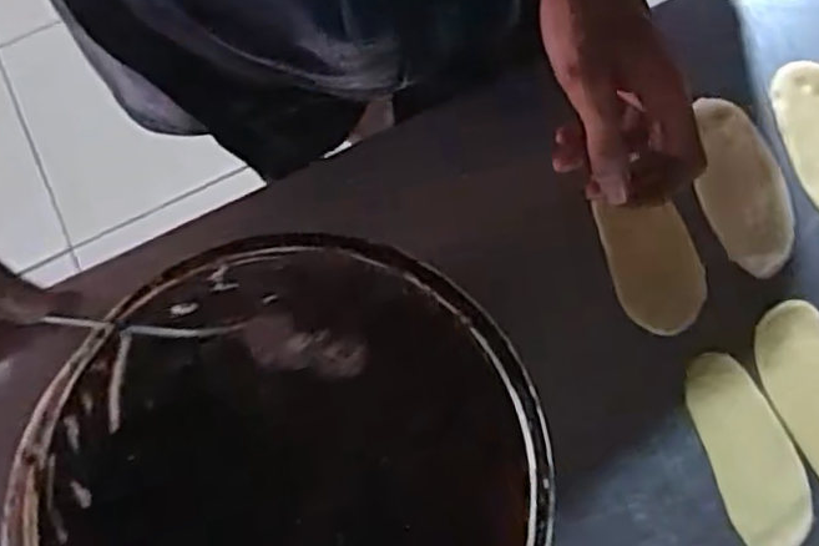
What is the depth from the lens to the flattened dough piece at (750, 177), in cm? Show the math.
Opposite edges: (705, 97), (773, 276)
True size across the line of sight ~ 12.9 cm
Size in the image = sqrt((773 - 705)**2 + (276 - 97)**2) = 191 px
Focal length ~ 820 px
Distance from the camera = focal length * true size / size in the image = 820 * 12.9 / 191 = 55.4 cm
